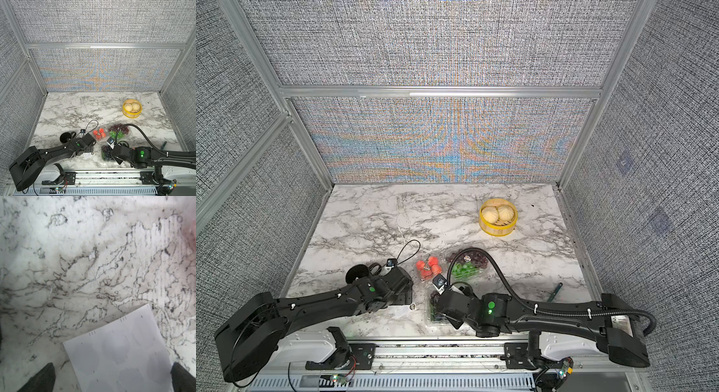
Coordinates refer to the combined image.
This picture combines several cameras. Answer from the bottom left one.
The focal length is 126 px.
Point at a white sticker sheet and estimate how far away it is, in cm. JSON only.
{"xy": [121, 359], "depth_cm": 9.7}
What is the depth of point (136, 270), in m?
0.10
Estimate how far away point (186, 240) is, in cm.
9.8
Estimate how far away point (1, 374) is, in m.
0.09
